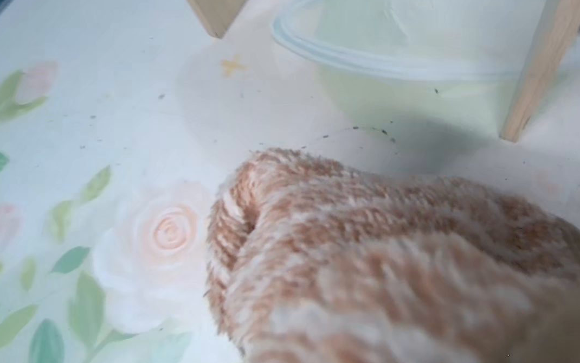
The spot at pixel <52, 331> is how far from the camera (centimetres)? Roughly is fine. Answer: around 28 centimetres
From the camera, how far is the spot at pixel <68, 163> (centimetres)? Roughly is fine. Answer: around 32 centimetres
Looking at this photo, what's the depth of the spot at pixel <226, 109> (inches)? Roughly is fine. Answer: around 12 inches
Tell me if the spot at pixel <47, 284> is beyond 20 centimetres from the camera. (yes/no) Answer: yes
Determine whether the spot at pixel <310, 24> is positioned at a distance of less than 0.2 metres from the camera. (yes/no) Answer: no
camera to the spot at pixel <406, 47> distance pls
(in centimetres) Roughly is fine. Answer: around 27 centimetres
